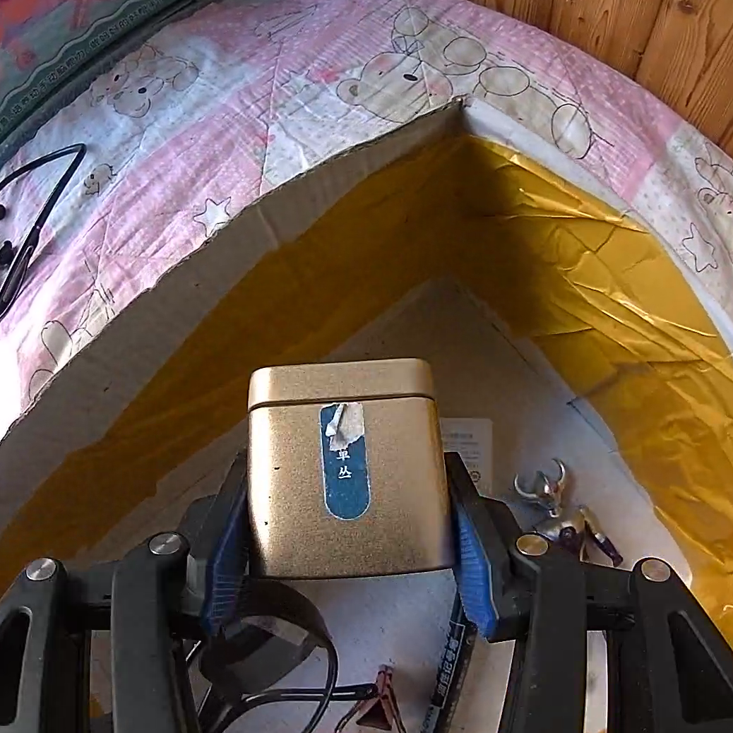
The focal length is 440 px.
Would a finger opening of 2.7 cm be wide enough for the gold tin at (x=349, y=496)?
No.
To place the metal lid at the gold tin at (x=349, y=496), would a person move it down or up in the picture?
down
